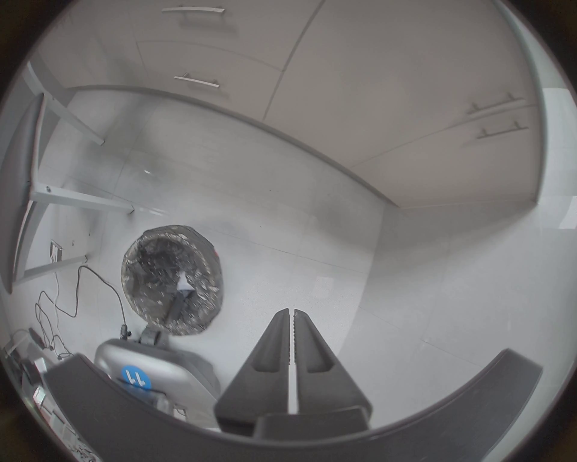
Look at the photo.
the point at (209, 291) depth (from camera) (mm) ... 302
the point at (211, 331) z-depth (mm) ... 533
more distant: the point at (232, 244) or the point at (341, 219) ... point at (341, 219)
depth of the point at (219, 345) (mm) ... 542
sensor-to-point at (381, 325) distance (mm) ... 633
